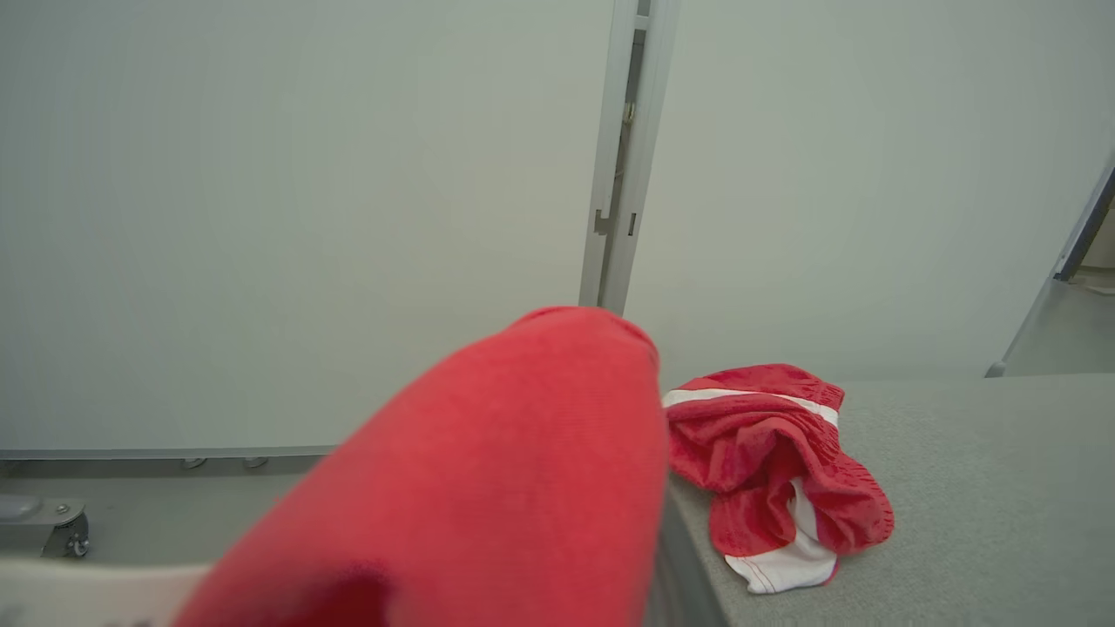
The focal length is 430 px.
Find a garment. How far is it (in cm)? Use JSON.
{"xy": [799, 512], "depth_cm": 27.1}
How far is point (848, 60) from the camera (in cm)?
57.1
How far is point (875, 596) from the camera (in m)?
0.249
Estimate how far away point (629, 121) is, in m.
0.579
